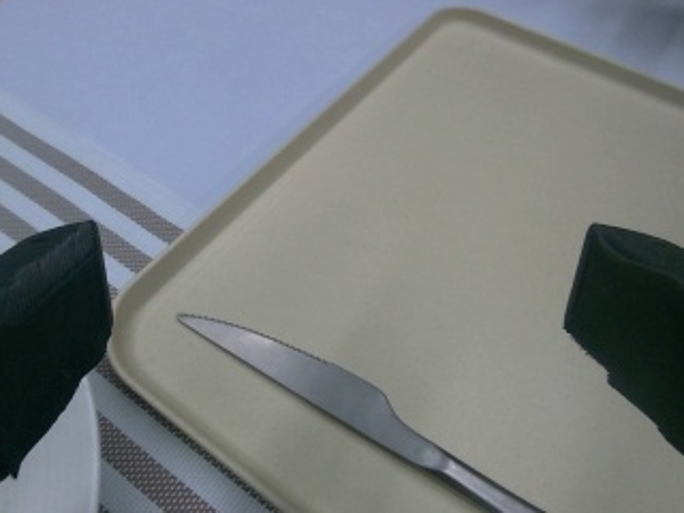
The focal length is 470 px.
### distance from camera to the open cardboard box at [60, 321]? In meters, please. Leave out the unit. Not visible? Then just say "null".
null

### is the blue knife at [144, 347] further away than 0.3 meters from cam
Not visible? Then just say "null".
null

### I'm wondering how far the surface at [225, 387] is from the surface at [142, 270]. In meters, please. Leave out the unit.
0.066

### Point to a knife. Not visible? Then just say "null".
[355, 402]

